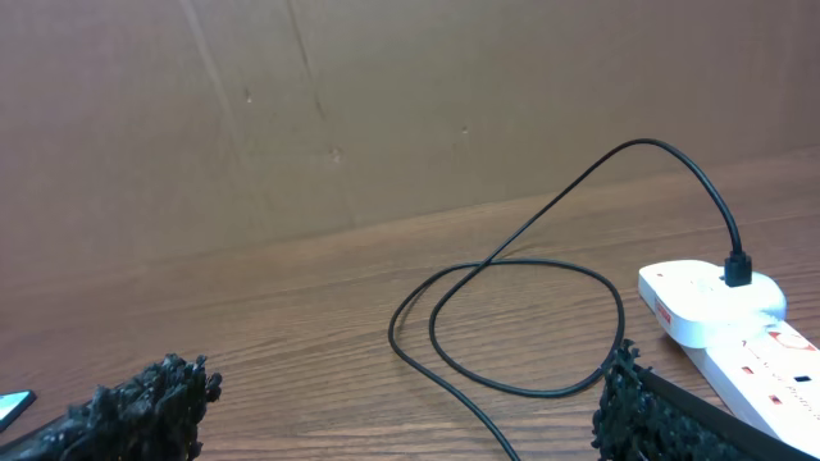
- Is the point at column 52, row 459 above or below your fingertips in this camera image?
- below
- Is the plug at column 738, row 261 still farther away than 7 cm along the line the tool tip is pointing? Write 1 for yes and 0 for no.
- 1
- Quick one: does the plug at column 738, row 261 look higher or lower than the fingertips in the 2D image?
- higher
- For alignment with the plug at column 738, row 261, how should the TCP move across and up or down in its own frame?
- 21.5 cm to the right; 6.0 cm down
